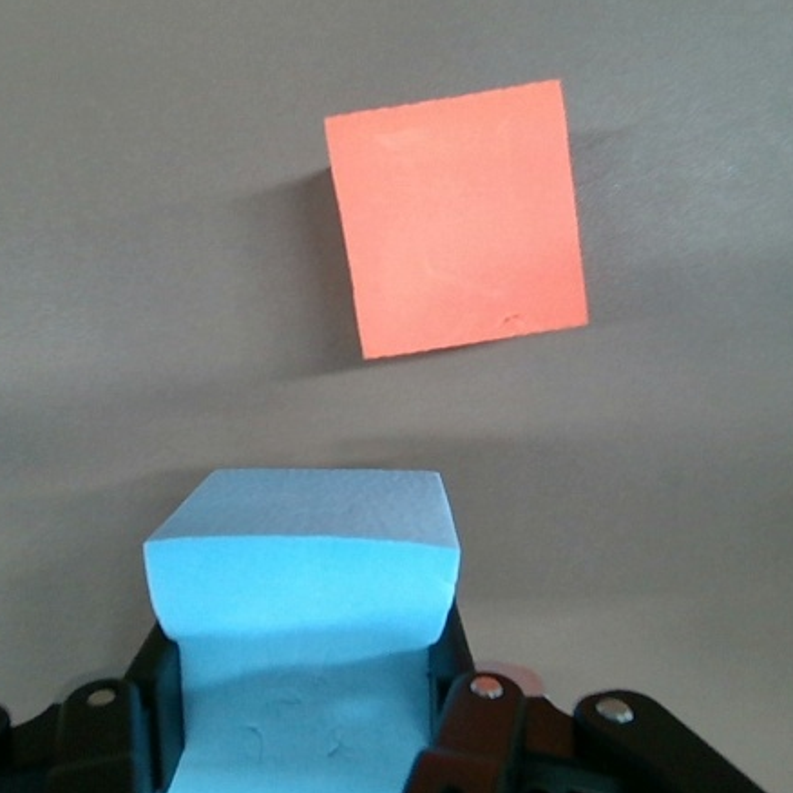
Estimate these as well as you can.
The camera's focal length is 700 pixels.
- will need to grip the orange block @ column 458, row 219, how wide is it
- 59 millimeters.
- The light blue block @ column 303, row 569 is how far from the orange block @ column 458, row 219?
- 94 millimeters.
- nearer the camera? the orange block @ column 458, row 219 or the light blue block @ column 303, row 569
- The light blue block.
